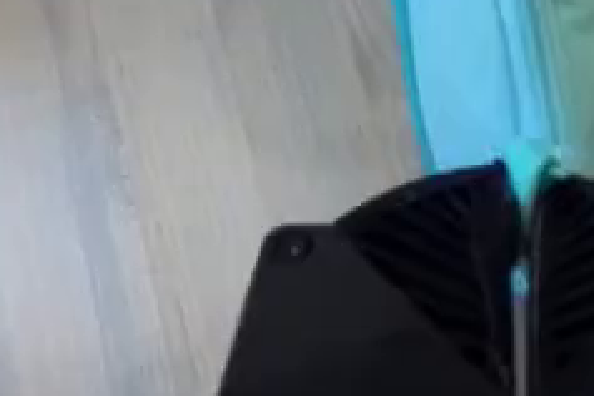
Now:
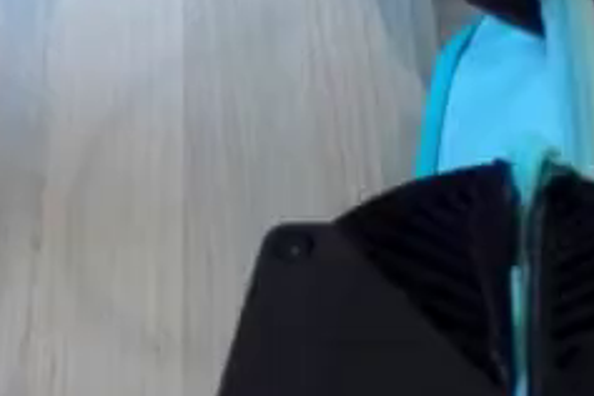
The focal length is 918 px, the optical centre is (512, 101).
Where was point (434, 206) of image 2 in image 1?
on the gripper
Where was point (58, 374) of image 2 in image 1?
[126, 78]
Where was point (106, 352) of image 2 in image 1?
[159, 53]
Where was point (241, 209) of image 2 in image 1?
out of view
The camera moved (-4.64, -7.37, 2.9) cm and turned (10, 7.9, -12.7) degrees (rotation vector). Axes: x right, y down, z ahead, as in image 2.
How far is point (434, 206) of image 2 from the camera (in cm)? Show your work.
Same point in image 1: it moves with the camera, so can't triangulate
Depth by eye ≈ 16.3 cm
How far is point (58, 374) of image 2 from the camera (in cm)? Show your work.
Same point in image 1: (126, 78)
Lens distortion: small
With the camera's turn undone = (126, 78) rotated by (-10, -7.9, 12.7) degrees = (-36, 136)
Parallax in y = 136 - 374 = -238 px
Pixels from centre = 136 - 101 = 35 px
Depth = (focal length · move down - pixels from centre · move ahead) / parallax = (918 · (-7.37) - 35 · 2.9) / (-238) = (-6765.66 - 101.5) / (-238) = -6867.16 / (-238) = 28.9 cm
